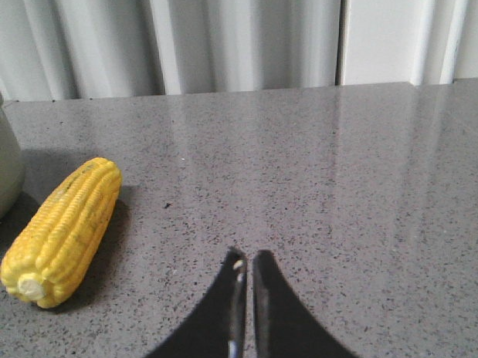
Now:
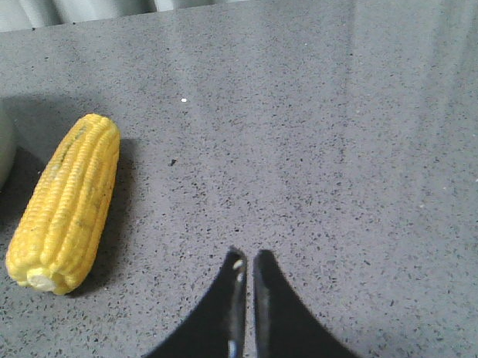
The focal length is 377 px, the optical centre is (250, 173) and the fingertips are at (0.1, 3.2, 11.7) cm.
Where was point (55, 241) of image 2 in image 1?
[52, 248]
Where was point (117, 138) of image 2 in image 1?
[119, 180]
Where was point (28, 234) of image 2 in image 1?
[27, 241]
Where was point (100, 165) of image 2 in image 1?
[101, 196]
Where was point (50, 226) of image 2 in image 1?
[49, 235]
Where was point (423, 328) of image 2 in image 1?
[395, 352]
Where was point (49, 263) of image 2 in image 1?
[42, 268]
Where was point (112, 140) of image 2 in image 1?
[114, 180]
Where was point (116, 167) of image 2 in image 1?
[114, 203]
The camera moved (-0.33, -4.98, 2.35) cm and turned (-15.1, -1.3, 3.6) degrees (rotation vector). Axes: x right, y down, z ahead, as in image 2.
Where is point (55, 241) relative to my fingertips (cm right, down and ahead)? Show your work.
In image 1: (52, 248)
Lens distortion: small
With the camera's turn undone = (52, 248) rotated by (15.1, 1.3, -3.6) degrees = (69, 159)
Disparity in y = 159 - 241 = -82 px
Pixels from centre = 159 - 173 = -14 px
Depth = (focal length × move down - pixels from centre × move ahead) / disparity = (377 × (-4.98) - (-14) × 2.35) / (-82) = (-1877.46 - (-32.9)) / (-82) = -1844.56 / (-82) = 22.5 cm
Right of the camera = (x - centre x) × depth / focal length = (55 - 250) × 22.5 / 377 = -11.6 cm
Down from the camera = (y - centre y) × depth / focal length = (241 - 173) × 22.5 / 377 = 4.1 cm
Offset = (right, down, depth) - fingertips = (-11.6, 4.1, 22.5) - (0.1, 3.2, 11.7) = (-11.7, 0.9, 10.8) cm
Between the fingers? no
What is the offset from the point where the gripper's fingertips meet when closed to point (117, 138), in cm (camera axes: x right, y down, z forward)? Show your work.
In image 1: (119, 180)
Lens distortion: small
With the camera's turn undone = (119, 180) rotated by (15.1, 1.3, -3.6) degrees = (123, 87)
Disparity in y = 87 - 138 = -51 px
Pixels from centre = 87 - 173 = -86 px
Depth = (focal length × move down - pixels from centre × move ahead) / disparity = (377 × (-4.98) - (-86) × 2.35) / (-51) = (-1877.46 - (-202.1)) / (-51) = -1675.36 / (-51) = 32.9 cm
Right of the camera = (x - centre x) × depth / focal length = (117 - 250) × 32.9 / 377 = -11.6 cm
Down from the camera = (y - centre y) × depth / focal length = (138 - 173) × 32.9 / 377 = -3.1 cm
Offset = (right, down, depth) - fingertips = (-11.6, -3.1, 32.9) - (0.1, 3.2, 11.7) = (-11.7, -6.3, 21.2) cm
Between the fingers? no
